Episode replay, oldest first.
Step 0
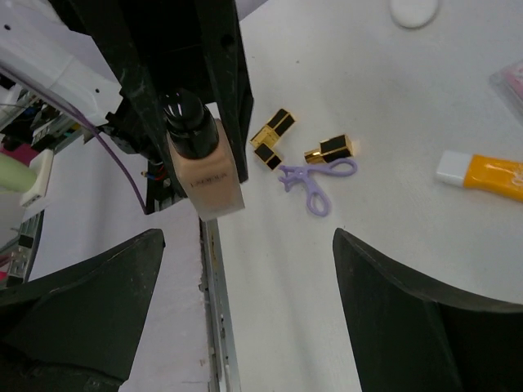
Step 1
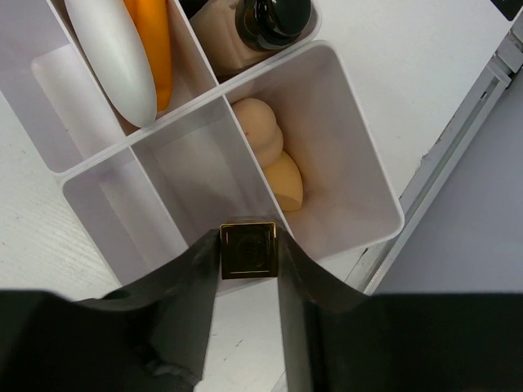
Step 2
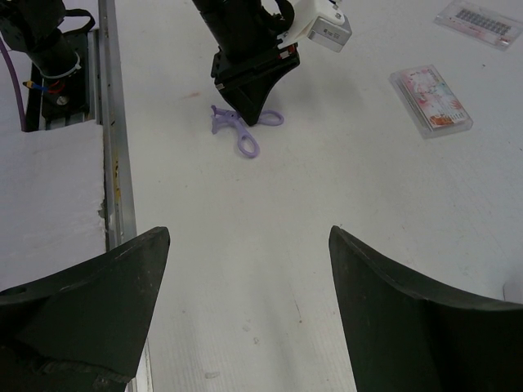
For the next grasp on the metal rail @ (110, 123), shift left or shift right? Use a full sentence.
With the gripper as reference, the metal rail @ (110, 123) sits to the left.
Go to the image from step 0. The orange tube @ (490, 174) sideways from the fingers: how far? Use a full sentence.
Taken left-right from the claw, the orange tube @ (490, 174) is located 22.2cm to the right.
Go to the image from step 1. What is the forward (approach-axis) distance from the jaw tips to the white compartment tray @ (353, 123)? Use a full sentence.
The along-axis distance from the fingertips to the white compartment tray @ (353, 123) works out to 4.0cm.
